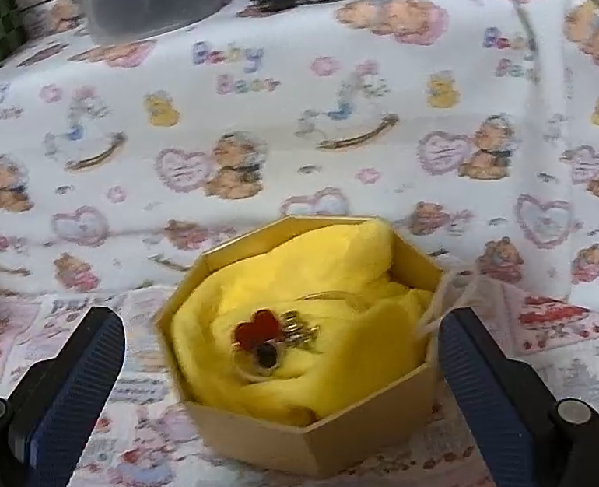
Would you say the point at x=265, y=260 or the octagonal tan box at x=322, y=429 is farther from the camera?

point at x=265, y=260

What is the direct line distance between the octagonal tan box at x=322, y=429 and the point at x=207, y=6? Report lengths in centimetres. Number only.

20.2

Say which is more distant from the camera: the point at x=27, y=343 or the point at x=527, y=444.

point at x=27, y=343

